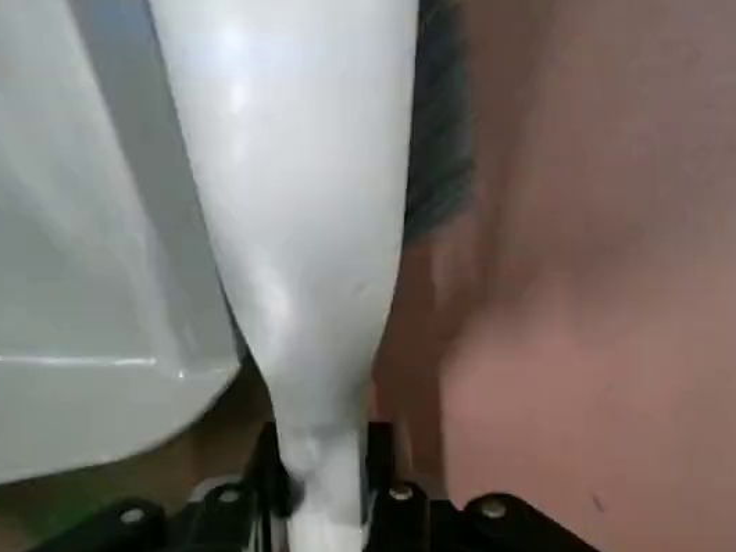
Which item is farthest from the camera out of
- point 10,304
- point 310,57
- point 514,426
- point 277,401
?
point 514,426

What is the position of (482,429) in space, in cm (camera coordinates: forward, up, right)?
(19.3, -5.4, 4.1)

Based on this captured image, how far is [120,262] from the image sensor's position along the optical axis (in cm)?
15.8

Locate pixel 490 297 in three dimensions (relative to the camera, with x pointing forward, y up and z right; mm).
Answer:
(161, -6, 37)

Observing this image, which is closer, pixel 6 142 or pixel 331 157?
pixel 331 157

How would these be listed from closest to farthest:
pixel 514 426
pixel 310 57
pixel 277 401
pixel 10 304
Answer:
pixel 310 57, pixel 277 401, pixel 10 304, pixel 514 426

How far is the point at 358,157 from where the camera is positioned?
0.11 m

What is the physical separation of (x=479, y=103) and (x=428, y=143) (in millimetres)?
16

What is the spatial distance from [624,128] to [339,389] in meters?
0.09

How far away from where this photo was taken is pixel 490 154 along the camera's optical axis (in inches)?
5.38

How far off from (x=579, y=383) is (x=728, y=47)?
10.6 cm

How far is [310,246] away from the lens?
0.11m

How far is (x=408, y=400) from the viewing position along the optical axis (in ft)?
0.61

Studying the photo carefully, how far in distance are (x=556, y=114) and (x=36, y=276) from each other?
0.15 meters

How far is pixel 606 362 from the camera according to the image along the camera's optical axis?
17.3 centimetres

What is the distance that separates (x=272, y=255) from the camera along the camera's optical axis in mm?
113

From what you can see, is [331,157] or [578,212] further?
[578,212]

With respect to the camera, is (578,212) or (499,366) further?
(499,366)

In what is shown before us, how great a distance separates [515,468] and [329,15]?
0.570 ft

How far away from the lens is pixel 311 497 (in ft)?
0.44

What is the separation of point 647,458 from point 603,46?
0.15 meters

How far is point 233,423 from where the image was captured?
0.20 meters

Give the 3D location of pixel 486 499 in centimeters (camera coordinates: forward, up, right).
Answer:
(10.6, -4.4, 2.3)
